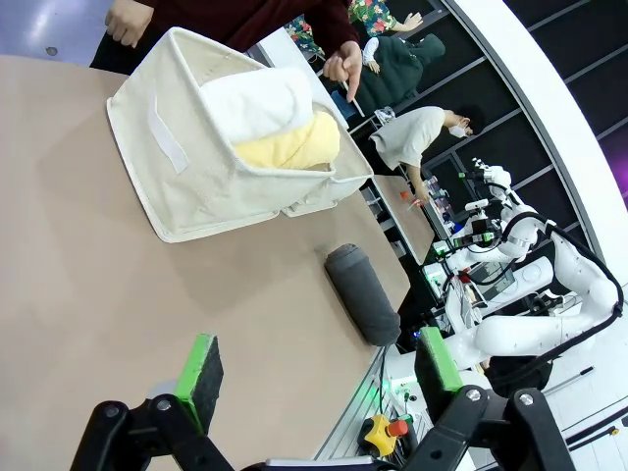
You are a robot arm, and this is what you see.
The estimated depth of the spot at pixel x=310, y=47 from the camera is 6 feet.
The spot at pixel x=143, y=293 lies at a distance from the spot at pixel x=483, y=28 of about 14 feet.
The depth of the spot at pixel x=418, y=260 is 6 feet.
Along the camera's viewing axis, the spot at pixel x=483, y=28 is 11 feet out.
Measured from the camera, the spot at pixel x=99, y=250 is 1 foot away.
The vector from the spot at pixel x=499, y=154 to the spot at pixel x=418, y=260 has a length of 8 feet.
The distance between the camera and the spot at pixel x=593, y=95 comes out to 9 feet.
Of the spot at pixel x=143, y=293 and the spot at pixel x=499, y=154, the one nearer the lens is the spot at pixel x=143, y=293.
